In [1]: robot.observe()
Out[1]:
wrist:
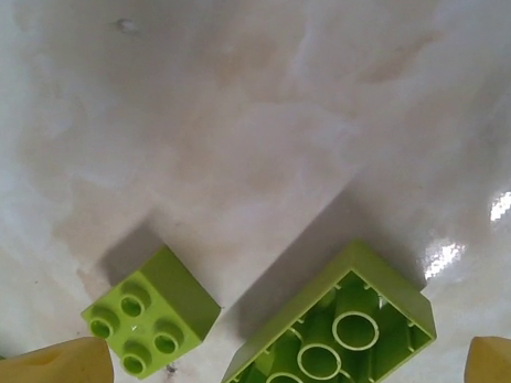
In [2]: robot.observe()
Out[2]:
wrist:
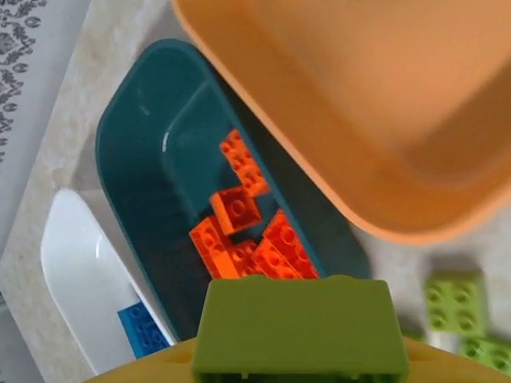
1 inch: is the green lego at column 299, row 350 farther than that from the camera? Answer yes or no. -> Yes
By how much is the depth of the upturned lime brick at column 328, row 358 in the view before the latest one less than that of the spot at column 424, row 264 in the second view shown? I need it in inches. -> 5.3 inches
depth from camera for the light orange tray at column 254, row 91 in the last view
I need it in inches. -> 10.3 inches
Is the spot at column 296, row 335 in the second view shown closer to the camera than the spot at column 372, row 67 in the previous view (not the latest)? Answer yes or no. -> Yes
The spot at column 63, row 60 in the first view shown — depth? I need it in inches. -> 5.6 inches
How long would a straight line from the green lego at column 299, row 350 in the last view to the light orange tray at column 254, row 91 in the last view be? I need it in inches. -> 8.5 inches
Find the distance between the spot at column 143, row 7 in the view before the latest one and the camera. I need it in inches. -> 5.2 inches
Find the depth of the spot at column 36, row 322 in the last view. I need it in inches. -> 28.3 inches
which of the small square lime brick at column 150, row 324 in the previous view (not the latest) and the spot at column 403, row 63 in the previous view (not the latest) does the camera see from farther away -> The small square lime brick at column 150, row 324 in the previous view (not the latest)
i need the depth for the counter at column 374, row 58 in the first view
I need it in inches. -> 4.6 inches
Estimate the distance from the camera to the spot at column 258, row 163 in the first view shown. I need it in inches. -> 5.4 inches
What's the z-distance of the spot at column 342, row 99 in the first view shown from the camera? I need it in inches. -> 4.9 inches
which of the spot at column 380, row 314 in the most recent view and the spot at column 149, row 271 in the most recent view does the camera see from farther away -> The spot at column 149, row 271 in the most recent view
